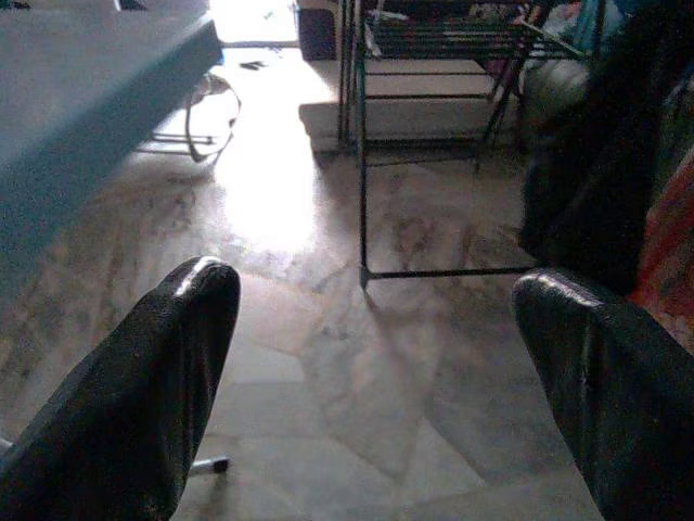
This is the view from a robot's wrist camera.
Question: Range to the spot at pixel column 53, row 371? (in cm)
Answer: approximately 93.5 cm

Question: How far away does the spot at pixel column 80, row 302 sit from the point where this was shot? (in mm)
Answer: approximately 1098 mm

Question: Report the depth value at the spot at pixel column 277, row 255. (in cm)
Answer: approximately 126.1 cm

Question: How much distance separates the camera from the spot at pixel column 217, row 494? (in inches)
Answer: approximately 30.2 in

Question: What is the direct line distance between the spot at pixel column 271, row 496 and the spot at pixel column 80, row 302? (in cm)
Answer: approximately 70.0 cm

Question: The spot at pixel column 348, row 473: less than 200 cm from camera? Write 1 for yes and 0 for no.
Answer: 1

